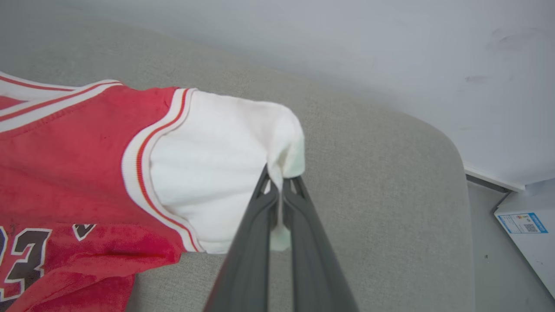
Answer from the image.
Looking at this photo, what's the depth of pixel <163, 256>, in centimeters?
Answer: ~21.6 cm
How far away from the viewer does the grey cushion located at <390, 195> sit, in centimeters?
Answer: ~30.0 cm
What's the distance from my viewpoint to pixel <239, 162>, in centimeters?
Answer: ~12.7 cm
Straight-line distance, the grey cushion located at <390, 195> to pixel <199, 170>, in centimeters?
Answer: ~27.5 cm
